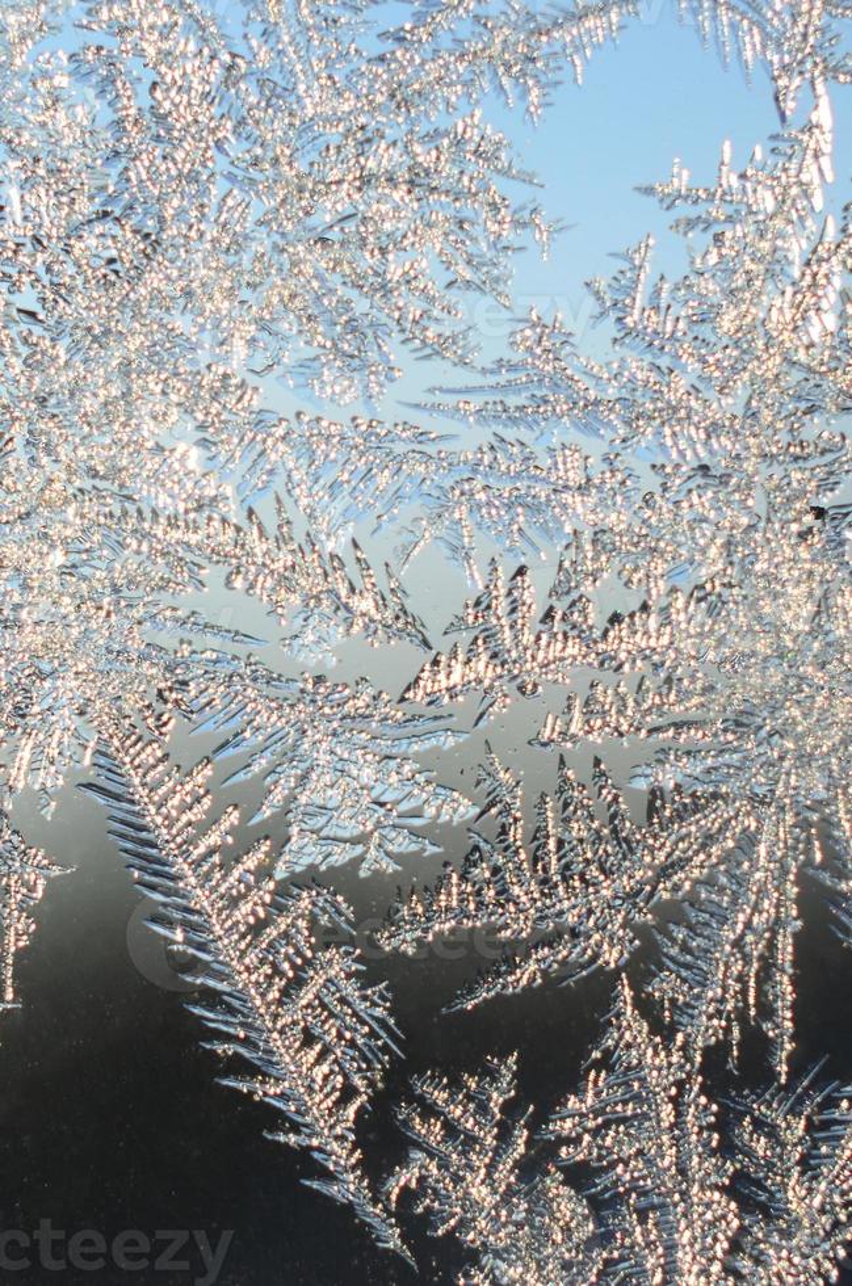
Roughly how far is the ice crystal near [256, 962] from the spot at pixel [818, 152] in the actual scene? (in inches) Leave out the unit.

2.8

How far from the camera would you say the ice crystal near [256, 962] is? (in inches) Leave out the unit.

5.0

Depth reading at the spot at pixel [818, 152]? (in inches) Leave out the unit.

4.9

